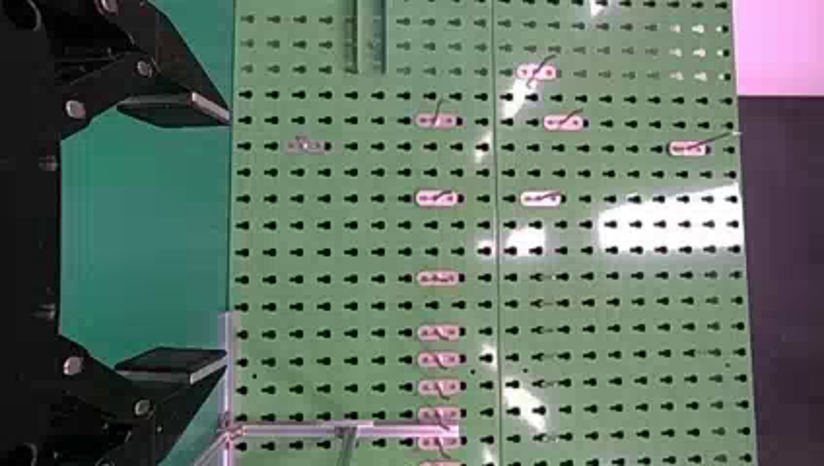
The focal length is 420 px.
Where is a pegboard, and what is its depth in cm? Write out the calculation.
Pixel: (488, 199)
Opposite edges: (234, 233), (741, 233)
Size in the image = 741 - 234 = 507 px
Physical size ~ 98.1 cm
Distance = focal length * physical size / size in the image = 420 * 98.1 / 507 = 81.3 cm
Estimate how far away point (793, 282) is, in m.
0.897
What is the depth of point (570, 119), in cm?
81.7
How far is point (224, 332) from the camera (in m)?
0.740
